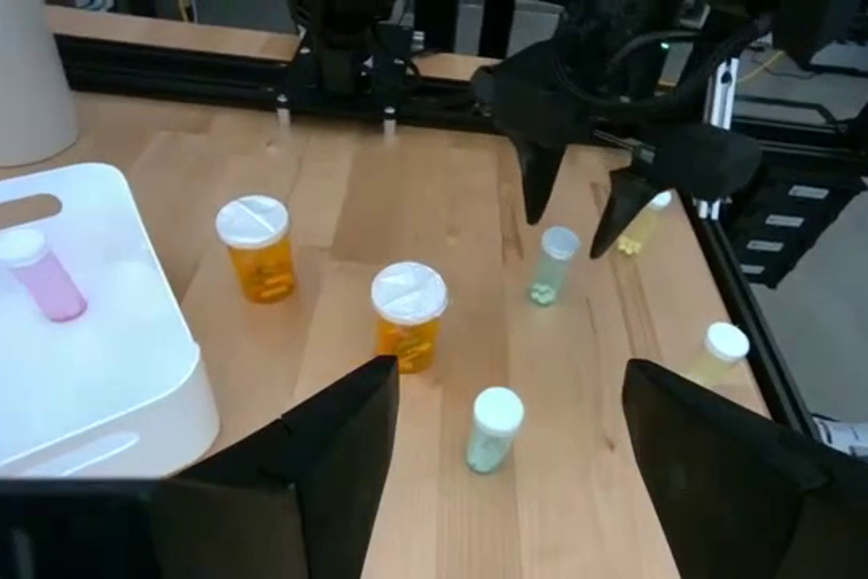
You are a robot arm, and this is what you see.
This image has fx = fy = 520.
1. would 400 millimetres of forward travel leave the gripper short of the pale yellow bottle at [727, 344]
no
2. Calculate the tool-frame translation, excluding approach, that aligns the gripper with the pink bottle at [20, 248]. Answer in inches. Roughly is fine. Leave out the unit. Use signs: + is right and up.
-11, -1
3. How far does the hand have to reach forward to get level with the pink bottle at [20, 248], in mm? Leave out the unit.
197
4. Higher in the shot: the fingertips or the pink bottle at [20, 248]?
the pink bottle at [20, 248]
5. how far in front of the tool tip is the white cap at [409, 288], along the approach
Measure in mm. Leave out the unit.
202
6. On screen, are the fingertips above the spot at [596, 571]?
yes
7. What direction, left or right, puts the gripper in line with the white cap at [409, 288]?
left
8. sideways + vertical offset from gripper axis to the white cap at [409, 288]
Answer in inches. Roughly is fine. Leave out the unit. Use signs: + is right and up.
-2, -2
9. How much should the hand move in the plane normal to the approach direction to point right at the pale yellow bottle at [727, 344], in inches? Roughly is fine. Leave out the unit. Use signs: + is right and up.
6, -3
